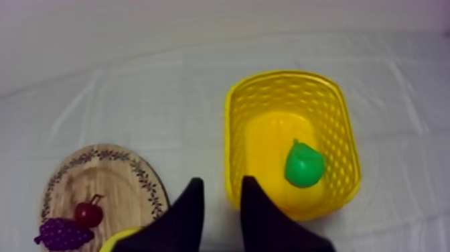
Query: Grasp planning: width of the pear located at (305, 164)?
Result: 0.065 m.
